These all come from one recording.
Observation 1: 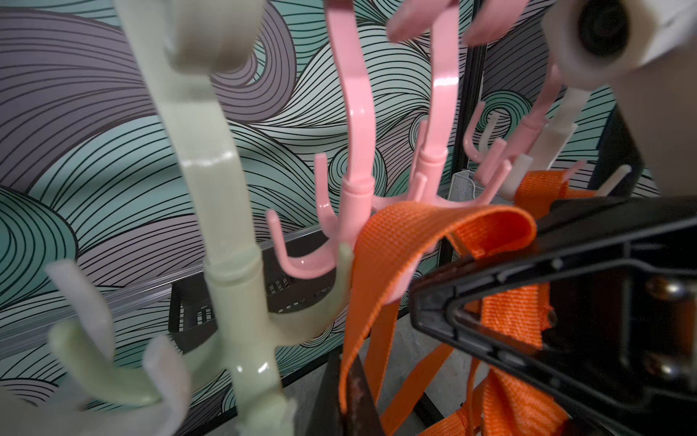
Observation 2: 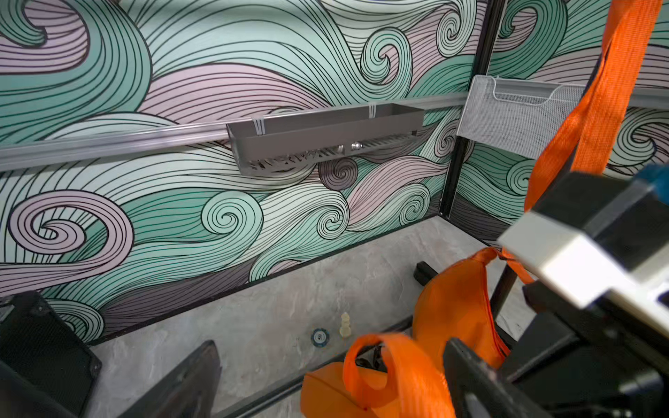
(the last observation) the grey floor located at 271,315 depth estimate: 56.4 centimeters
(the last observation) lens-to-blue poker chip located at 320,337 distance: 51.3 centimeters
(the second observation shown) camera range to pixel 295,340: 51.3 centimeters
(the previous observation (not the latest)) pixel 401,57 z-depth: 51.8 centimeters
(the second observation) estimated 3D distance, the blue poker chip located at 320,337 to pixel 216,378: 46.6 centimeters
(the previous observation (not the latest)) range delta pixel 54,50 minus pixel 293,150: -19.0 centimeters
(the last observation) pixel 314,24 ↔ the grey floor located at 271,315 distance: 61.0 centimeters
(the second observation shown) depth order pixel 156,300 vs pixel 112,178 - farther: Pixel 156,300
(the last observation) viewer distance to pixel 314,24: 48.3 centimeters
